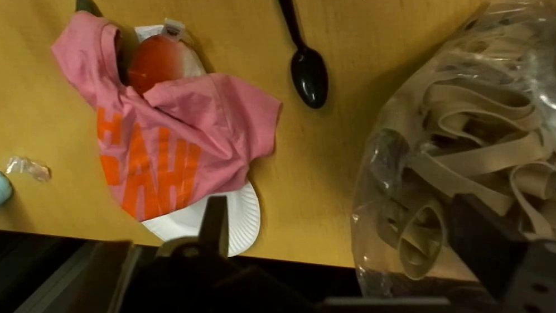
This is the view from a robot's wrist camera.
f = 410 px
### Roughly how far is pixel <421, 177> from pixel <419, 231> in the actual scene, in millimeters?
46

### Along the viewing direction, how far away is pixel <461, 106>, in millimeters?
209

### Verify: pixel <506, 20> has smaller depth from the camera than pixel <521, 126>. (Y/N)
N

### Tell me which of pixel <419, 231> and pixel <417, 48> sits nearer to the lens.
pixel <419, 231>

### Of pixel <295, 209> and pixel <421, 177>, which has the smaller depth?
pixel <421, 177>

### Taking depth into account, what's the distance between pixel <461, 106> and pixel <295, 209>, in millimeters?
313

